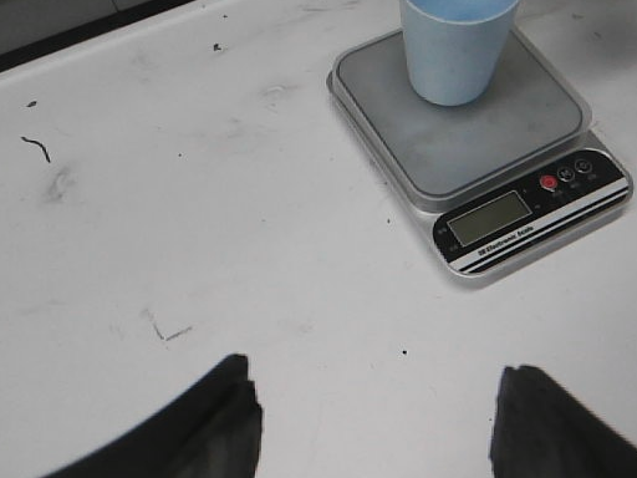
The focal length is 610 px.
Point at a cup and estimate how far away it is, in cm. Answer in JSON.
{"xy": [454, 30], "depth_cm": 34.9}
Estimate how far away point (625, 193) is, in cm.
41.3
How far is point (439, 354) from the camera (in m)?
0.38
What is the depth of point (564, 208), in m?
0.41
